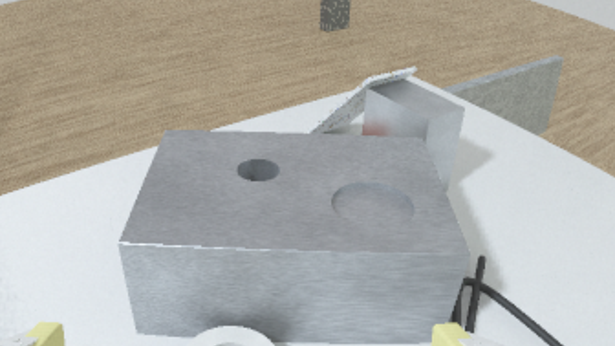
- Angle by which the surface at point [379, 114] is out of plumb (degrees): 0
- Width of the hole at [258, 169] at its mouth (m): 0.030
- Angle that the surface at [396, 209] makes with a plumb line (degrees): 89
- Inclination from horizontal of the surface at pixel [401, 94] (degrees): 2
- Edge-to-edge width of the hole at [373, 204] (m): 0.053
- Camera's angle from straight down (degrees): 58
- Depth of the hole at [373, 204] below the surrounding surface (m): 0.004
